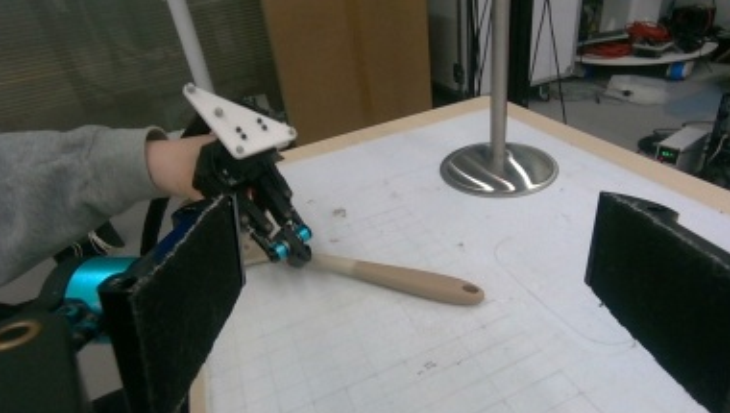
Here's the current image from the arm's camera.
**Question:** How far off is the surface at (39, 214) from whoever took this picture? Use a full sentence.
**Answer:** As far as I can tell, the surface at (39, 214) is 37.6cm from the camera.

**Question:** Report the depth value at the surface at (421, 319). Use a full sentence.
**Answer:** The estimated depth of the surface at (421, 319) from the camera is 34.8cm.

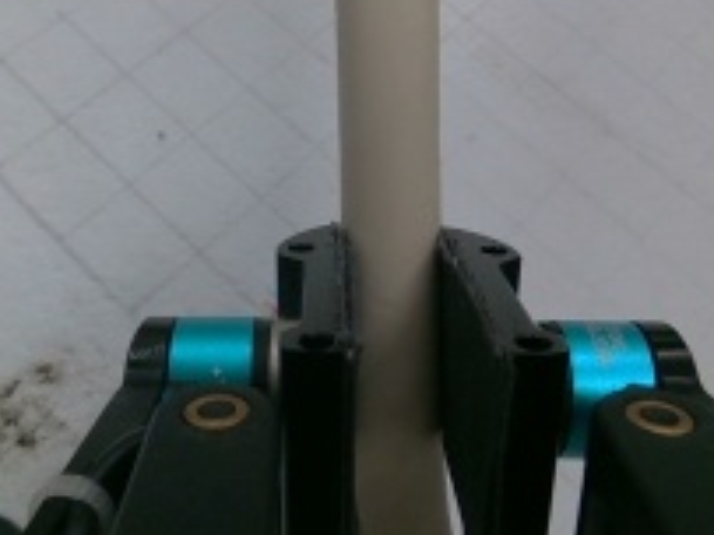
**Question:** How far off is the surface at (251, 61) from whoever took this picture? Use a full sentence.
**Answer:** As far as I can tell, the surface at (251, 61) is 19.2cm from the camera.

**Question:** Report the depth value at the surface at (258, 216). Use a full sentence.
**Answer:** The estimated depth of the surface at (258, 216) from the camera is 17.6cm.

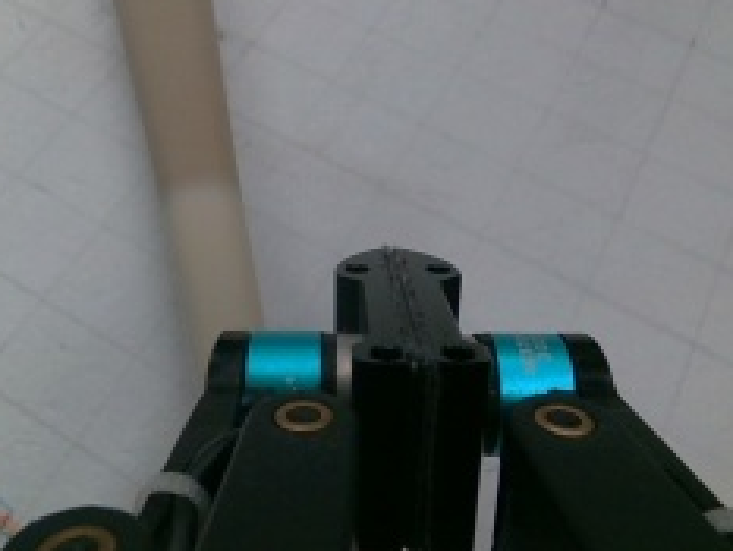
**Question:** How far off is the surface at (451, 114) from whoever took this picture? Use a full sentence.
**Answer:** As far as I can tell, the surface at (451, 114) is 16.3cm from the camera.

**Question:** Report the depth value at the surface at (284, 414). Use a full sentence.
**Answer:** The estimated depth of the surface at (284, 414) from the camera is 6.5cm.

